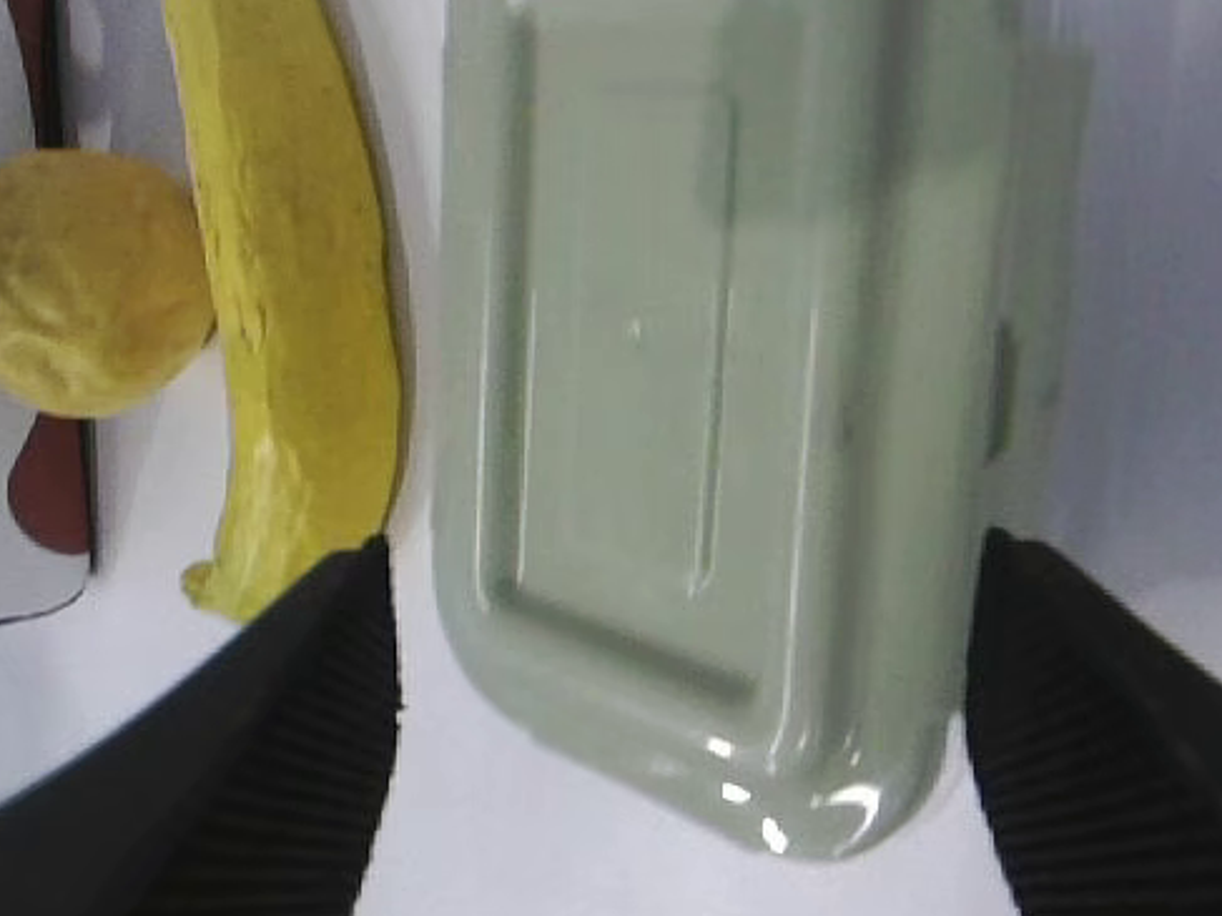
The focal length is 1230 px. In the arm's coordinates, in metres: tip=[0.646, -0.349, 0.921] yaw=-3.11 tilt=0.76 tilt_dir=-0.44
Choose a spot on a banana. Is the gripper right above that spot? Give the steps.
Banana: pixel (284, 181)
Where the gripper would land: (927, 522)
Offset right in the image ~ -0.186 m
Offset up in the image ~ 0.049 m
Image right, in the arm's axes = (cos(yaw), sin(yaw)) = (cos(-3.11), sin(-3.11)) = (-1.000, -0.032)
Image up, in the arm's axes = (-sin(yaw), cos(yaw)) = (0.032, -1.000)
Move = offset right * image right + offset up * image up = -0.186 * (-1.000, -0.032) + 0.049 * (0.032, -1.000) = (0.188, -0.043) m
Target = tip + move = (0.646, -0.349) + (0.188, -0.043) = (0.834, -0.392) m
Length of the move = sqrt(0.188**2 + (-0.043)**2) = 0.193 m
Lined up (within 0.02 m)? 0.193 >= 0.02, so no
